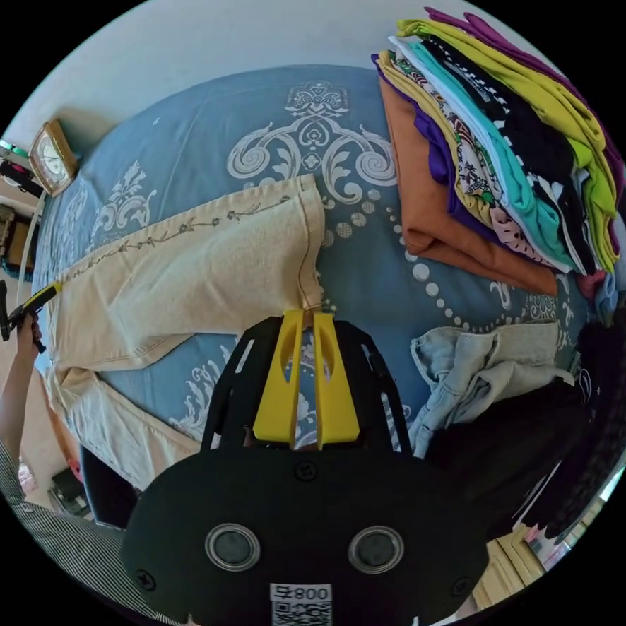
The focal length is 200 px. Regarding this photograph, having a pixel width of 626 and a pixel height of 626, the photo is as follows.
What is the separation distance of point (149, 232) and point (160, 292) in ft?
0.416

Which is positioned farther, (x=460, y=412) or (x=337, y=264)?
(x=337, y=264)

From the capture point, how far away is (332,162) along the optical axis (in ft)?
0.735

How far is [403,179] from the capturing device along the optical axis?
7.21 inches

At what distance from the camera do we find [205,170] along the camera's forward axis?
23.6 cm

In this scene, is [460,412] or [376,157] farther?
[376,157]

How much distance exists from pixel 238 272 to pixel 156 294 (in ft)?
0.439

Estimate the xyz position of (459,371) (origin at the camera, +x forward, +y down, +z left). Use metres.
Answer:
(0.141, 0.049, -0.128)

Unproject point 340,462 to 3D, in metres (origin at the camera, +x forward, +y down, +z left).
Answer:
(0.046, 0.041, -0.008)

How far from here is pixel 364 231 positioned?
21.9 cm

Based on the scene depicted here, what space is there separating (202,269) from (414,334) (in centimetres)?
25.5

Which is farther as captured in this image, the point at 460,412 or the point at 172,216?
the point at 172,216

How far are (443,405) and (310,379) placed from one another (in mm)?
142

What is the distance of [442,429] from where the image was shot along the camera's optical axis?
131 millimetres

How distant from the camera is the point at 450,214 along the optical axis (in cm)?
14.7

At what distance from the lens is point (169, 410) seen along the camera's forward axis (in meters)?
0.232

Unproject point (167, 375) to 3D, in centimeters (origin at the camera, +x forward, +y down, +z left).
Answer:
(23.4, 9.0, 21.2)

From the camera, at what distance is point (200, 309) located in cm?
21.2

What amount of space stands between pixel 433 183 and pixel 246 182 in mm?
230

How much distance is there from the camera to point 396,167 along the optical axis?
20.7cm

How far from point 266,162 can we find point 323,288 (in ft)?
0.653
